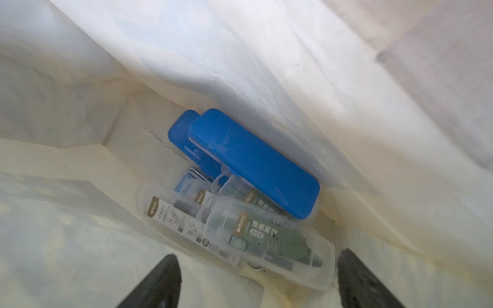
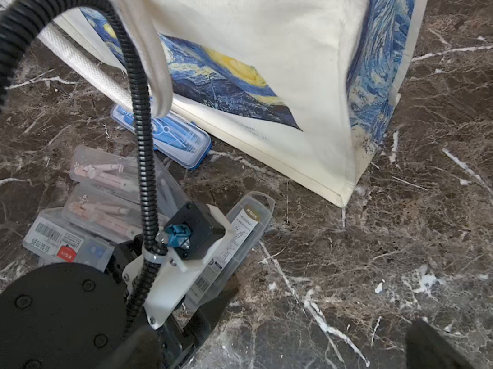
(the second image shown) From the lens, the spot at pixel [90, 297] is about 17.1 cm away.
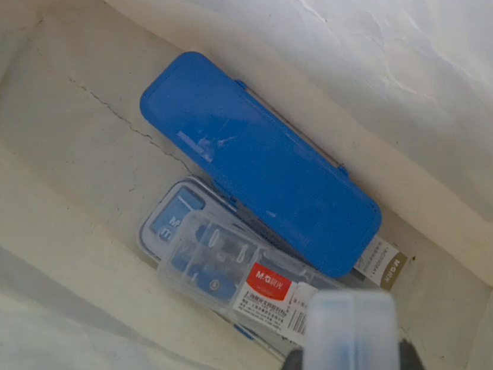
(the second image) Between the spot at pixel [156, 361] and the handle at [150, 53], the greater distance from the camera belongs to the handle at [150, 53].
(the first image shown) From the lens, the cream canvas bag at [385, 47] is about 5.5 cm away.
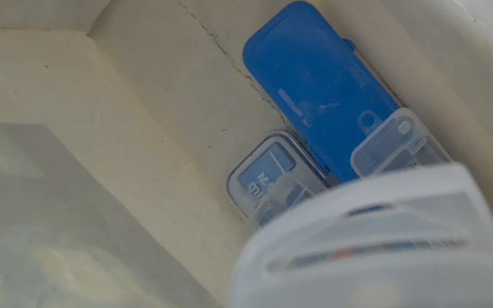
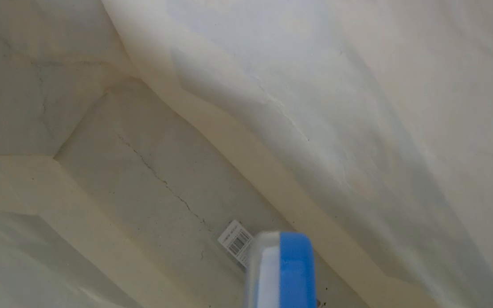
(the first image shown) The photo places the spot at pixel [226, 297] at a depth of 19.1 cm.
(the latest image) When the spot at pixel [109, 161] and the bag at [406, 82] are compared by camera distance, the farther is the spot at pixel [109, 161].
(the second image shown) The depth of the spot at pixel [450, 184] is 31.4 cm.
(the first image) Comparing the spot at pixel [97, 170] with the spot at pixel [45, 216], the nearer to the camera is the spot at pixel [45, 216].
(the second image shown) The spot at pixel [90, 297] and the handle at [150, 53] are 12.2 cm apart.
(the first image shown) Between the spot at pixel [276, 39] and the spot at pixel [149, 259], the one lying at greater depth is the spot at pixel [149, 259].
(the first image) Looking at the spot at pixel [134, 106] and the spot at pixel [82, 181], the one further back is the spot at pixel [134, 106].
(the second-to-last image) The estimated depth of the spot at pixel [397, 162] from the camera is 20.6 cm.
